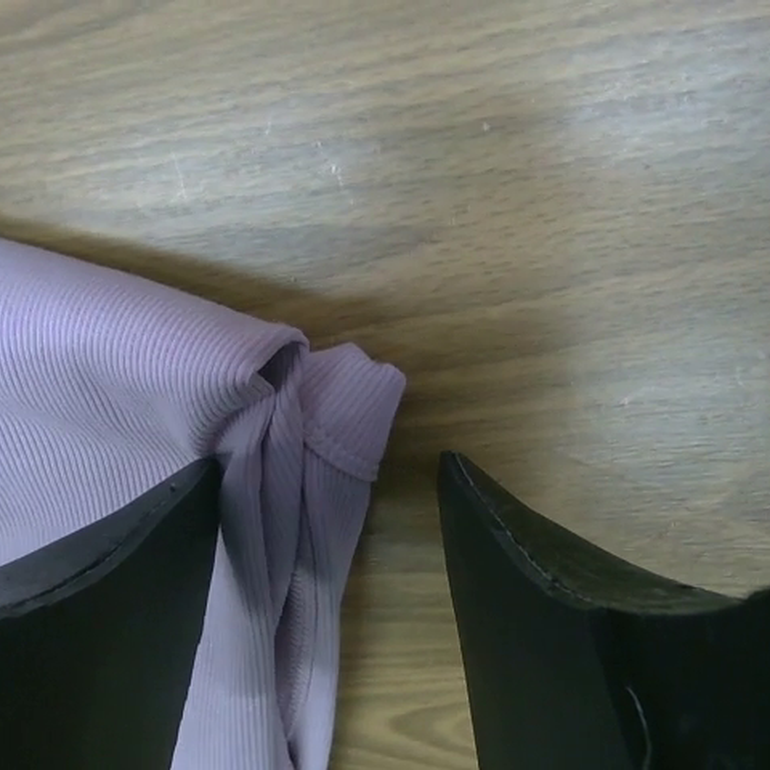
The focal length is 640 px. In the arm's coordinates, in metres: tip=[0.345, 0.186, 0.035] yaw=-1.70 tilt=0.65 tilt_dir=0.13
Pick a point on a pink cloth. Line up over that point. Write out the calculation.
Pink cloth: at (29, 385)
Going straight down, the gripper lands at: (329, 471)
Error right in the picture ≈ -0.065 m
Error up in the picture ≈ 0.022 m
Picture right, in the arm's axes = (cos(yaw), sin(yaw)) = (cos(-1.70), sin(-1.70)) = (-0.129, -0.992)
Picture up, in the arm's axes = (-sin(yaw), cos(yaw)) = (0.992, -0.129)
Move = error right · picture right + error up · picture up = -0.065 · (-0.129, -0.992) + 0.022 · (0.992, -0.129) = (0.030, 0.062) m
Goal = tip + move = (0.345, 0.186) + (0.030, 0.062) = (0.375, 0.248) m
Distance to move = √(0.030² + 0.062²) = 0.069 m
Lined up before moving (within 0.02 m)? 0.069 ≥ 0.02, so no
